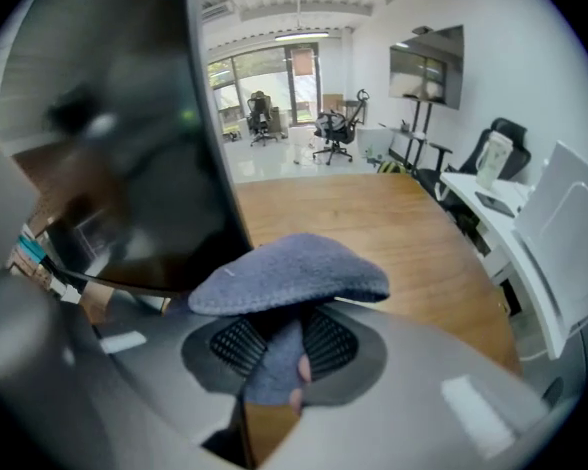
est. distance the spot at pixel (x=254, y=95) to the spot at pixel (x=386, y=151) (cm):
282
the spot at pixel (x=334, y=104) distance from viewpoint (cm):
338
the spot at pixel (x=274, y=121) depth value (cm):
304
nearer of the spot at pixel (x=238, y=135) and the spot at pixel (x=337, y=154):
spot at pixel (x=337, y=154)
